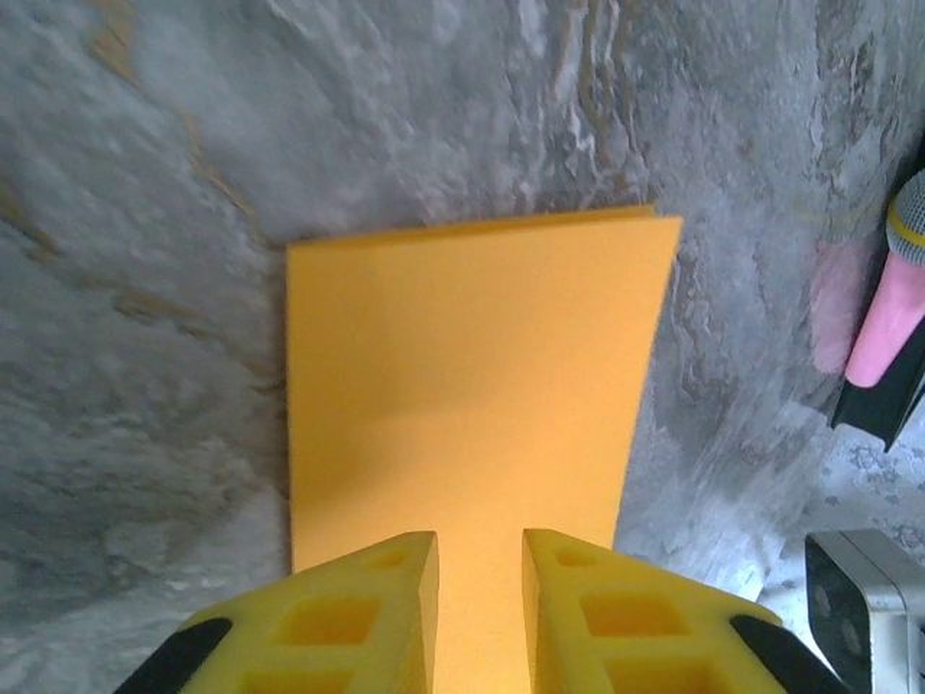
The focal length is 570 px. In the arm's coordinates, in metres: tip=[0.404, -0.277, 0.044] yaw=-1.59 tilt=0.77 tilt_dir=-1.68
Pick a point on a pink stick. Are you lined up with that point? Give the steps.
Pink stick: pixel (885, 326)
Where the gripper would land if it went straight down: (390, 487)
Offset right in the picture ≈ 0.362 m
Offset up in the picture ≈ -0.087 m (as if seen from straight overhead; perspective puts the point's pixel above the landing spot)
Picture right, in the arm's axes = (cos(yaw), sin(yaw)) = (cos(-1.59), sin(-1.59)) = (-0.019, -1.000)
Picture up, in the arm's axes = (-sin(yaw), cos(yaw)) = (1.000, -0.019)
Move = offset right * picture right + offset up * picture up = 0.362 * (-0.019, -1.000) + (-0.087) * (1.000, -0.019) = (-0.094, -0.360) m
New position = tip + move = (0.404, -0.277) + (-0.094, -0.360) = (0.310, -0.637) m
Distance to move = sqrt((-0.094)^2 + (-0.360)^2) = 0.372 m
Lined up (within 0.02 m)? 0.372 >= 0.02, so no
